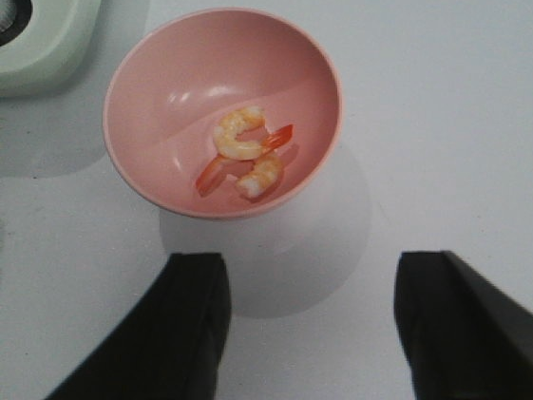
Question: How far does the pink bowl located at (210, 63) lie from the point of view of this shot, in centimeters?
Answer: 31.1 cm

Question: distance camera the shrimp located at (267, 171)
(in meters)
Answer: 0.293 m

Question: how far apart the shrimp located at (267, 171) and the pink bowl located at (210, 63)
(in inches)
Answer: 3.3 in

